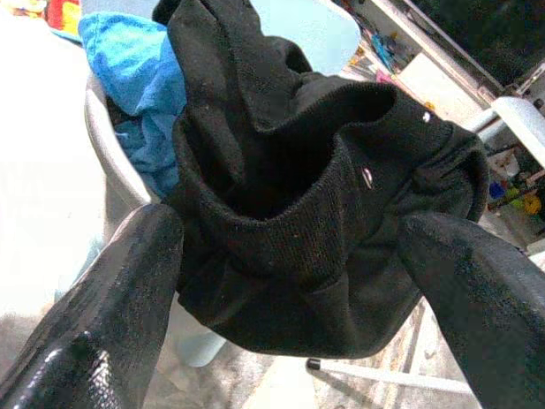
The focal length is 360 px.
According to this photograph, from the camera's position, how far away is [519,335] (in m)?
0.061

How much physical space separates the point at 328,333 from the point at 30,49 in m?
1.184

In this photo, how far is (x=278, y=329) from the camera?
0.202 metres

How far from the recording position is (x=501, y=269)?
67 mm

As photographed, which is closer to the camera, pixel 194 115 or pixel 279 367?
pixel 194 115

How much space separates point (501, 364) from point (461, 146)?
0.458 feet

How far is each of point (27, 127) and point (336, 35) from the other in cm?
78.2

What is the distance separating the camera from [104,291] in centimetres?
6.3

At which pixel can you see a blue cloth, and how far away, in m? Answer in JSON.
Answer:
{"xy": [133, 77], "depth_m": 0.269}

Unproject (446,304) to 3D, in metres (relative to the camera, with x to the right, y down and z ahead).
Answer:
(0.040, 0.023, 0.083)

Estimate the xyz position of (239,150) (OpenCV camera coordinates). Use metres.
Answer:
(-0.020, -0.032, 0.218)

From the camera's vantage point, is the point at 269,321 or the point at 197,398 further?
the point at 197,398

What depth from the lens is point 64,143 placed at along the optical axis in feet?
2.947

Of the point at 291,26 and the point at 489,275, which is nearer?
the point at 489,275

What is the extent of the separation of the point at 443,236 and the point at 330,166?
6.5cm

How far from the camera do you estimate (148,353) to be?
0.243 feet

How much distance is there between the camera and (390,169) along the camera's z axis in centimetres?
17.1

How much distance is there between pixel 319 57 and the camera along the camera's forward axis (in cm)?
54.3
